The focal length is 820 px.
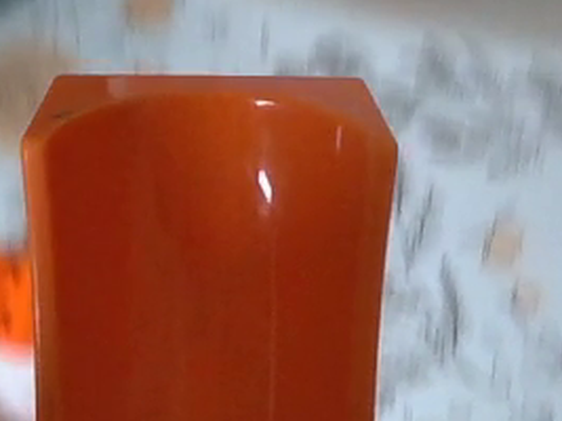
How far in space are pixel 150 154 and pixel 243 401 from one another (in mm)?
23

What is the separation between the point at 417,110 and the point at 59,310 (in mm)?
205

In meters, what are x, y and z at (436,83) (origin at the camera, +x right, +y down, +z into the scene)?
(0.047, -0.039, 0.259)

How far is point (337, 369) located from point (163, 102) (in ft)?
0.091

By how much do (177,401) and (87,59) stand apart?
213 mm

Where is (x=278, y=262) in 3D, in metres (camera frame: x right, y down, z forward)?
(0.000, 0.004, 0.071)

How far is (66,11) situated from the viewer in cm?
26.6

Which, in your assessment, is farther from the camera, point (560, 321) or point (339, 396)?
point (560, 321)

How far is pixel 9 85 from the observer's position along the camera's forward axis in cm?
27.0

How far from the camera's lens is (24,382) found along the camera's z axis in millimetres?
278

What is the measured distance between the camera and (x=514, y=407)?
0.266 meters

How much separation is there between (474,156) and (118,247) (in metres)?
0.205

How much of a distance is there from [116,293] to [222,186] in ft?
0.043

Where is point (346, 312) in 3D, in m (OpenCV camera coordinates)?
(0.005, 0.009, 0.071)

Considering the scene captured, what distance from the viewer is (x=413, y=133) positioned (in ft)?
0.856

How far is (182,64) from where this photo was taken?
0.265 meters

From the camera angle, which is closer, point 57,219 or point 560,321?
point 57,219

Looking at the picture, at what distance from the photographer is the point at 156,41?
10.41 inches

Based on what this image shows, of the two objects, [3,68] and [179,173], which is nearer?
[179,173]

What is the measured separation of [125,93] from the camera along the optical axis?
7.3 cm

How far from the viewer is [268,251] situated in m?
0.071
